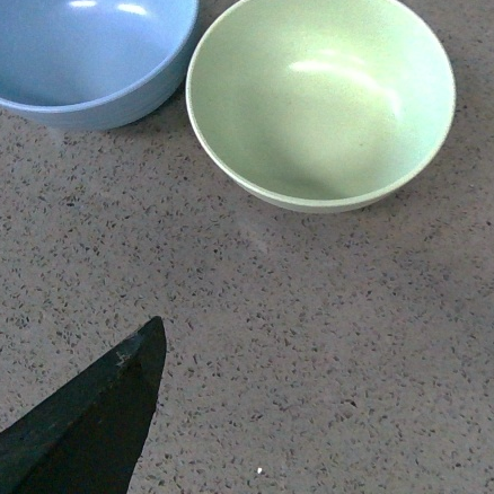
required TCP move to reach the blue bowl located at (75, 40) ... 16 centimetres to the left / 3 centimetres up / 23 centimetres forward.
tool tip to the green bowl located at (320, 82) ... 21 centimetres.
